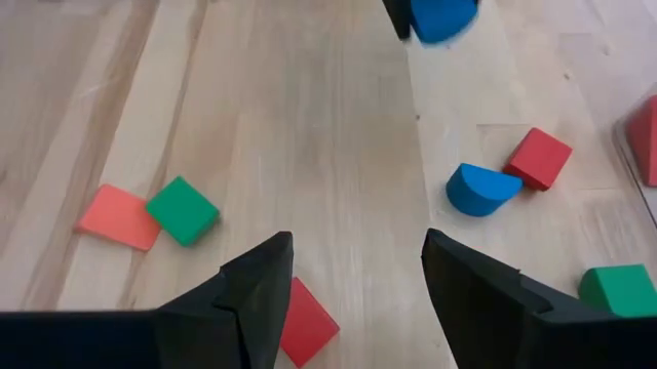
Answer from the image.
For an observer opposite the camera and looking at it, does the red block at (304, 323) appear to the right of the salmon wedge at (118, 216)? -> No.
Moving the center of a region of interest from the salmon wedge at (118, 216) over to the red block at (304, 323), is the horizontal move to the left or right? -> Right.
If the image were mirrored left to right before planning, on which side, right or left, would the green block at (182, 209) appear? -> Right.
